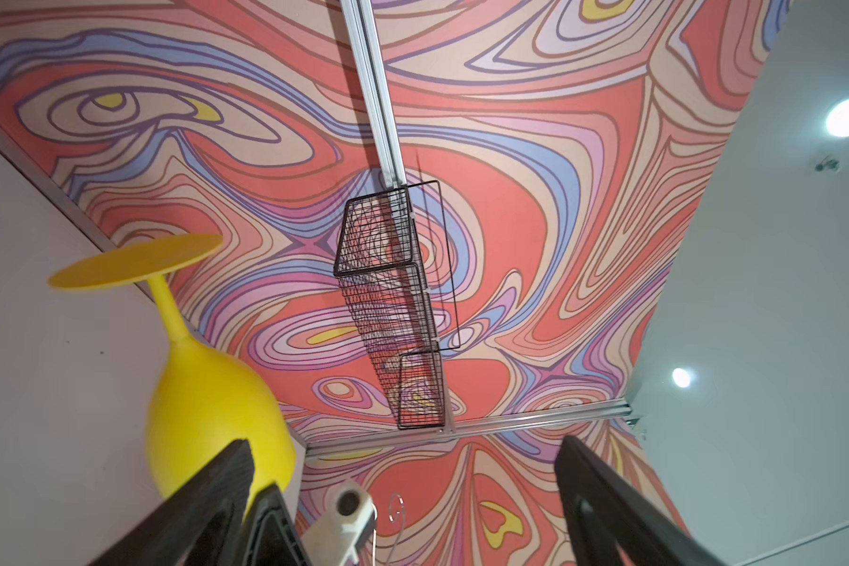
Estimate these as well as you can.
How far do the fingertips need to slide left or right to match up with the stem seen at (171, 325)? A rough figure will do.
Left 13cm.
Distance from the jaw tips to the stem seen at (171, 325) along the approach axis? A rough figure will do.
Roughly 9cm.
